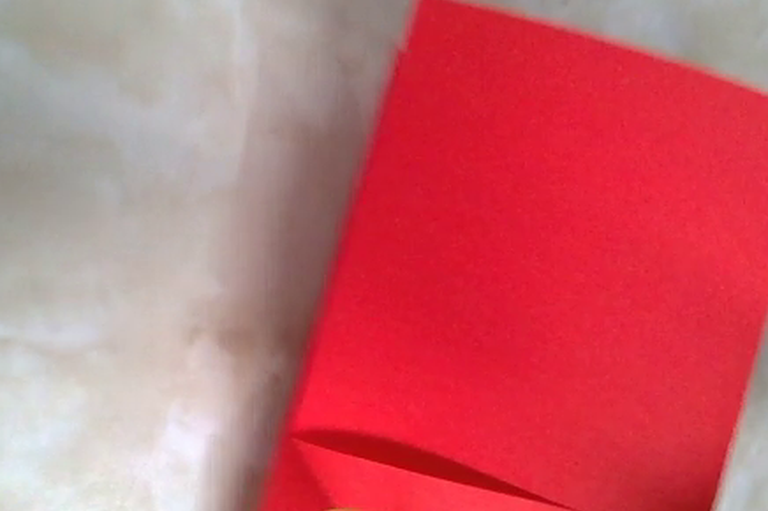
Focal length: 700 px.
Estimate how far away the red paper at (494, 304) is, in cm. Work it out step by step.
True span ≈ 9.0 cm
Opposite edges: (337, 260), (747, 376)
Apparent span = √((747 - 337)² + (376 - 260)²) = 426 px
Distance from the camera = focal length × true span / apparent span = 700 × 9.0 / 426 = 14.8 cm
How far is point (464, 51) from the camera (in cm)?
14.6
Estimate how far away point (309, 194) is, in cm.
17.6
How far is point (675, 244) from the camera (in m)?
0.145
